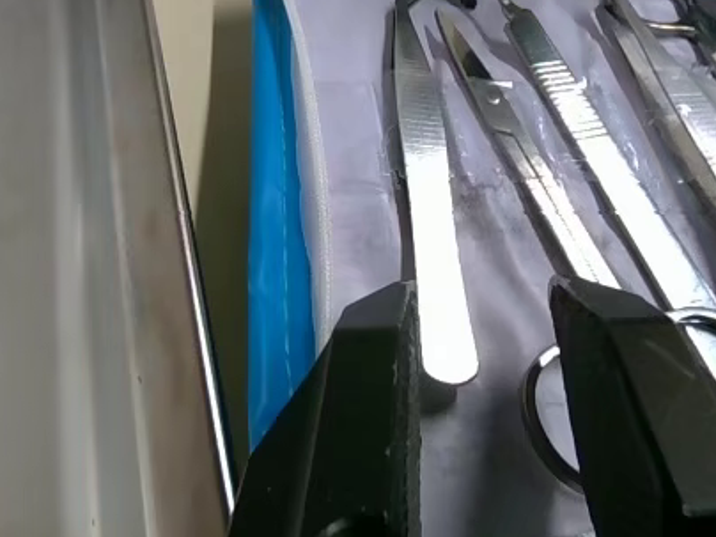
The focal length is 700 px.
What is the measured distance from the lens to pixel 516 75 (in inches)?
6.18

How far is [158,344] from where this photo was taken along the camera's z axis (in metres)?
0.121

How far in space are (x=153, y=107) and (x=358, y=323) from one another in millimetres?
90

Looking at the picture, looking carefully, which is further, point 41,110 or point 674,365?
point 41,110

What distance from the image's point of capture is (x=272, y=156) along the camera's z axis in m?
0.133

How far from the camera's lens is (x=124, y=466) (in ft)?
0.380

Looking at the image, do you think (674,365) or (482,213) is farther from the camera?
(482,213)

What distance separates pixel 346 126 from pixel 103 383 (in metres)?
0.065

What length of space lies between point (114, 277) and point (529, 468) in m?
0.084

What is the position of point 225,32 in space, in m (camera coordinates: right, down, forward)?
(-0.035, -0.062, 0.184)

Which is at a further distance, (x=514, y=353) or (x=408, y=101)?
(x=408, y=101)

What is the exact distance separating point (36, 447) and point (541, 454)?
3.31 inches

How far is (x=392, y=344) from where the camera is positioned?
0.077m

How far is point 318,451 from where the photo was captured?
0.215 ft

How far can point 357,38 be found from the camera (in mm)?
162

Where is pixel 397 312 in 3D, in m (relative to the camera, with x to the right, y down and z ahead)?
(0.005, 0.005, 0.085)

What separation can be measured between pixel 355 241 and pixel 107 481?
0.182ft

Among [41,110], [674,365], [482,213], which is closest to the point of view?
[674,365]

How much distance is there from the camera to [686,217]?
130 mm

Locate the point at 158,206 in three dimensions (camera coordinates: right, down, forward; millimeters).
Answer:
(-37, -12, 134)

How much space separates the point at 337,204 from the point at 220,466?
4.7 centimetres

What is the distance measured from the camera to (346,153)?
132 millimetres

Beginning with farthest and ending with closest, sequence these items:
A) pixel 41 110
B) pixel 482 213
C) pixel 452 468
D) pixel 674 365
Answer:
pixel 41 110 > pixel 482 213 > pixel 452 468 > pixel 674 365
